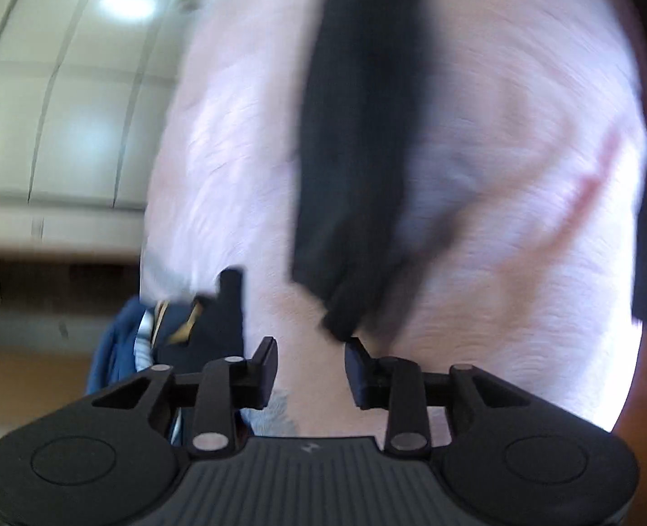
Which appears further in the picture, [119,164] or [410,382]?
[119,164]

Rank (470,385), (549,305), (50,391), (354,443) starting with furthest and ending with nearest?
(50,391) → (549,305) → (470,385) → (354,443)

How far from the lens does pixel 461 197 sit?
0.160 meters

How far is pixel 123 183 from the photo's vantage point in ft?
5.790

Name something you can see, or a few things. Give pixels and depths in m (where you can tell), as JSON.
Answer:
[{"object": "pink bedspread", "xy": [520, 200], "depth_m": 0.134}, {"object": "dark garment", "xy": [353, 155]}]

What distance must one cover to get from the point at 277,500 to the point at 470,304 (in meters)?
0.135

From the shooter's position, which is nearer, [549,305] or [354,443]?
[354,443]

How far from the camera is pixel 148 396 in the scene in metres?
0.073

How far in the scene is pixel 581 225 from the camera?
111 millimetres

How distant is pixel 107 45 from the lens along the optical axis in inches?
58.02

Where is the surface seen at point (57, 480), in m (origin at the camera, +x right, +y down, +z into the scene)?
(-0.047, 0.039, 0.036)

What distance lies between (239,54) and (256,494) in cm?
68.0

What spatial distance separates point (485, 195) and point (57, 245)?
7.194 feet

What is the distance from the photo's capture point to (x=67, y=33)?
1.287m

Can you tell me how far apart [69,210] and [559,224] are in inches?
86.75

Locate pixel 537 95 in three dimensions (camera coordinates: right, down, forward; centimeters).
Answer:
(10.3, -7.9, 12.2)

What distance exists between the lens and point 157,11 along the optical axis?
1566 millimetres

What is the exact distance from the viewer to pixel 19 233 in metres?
1.403
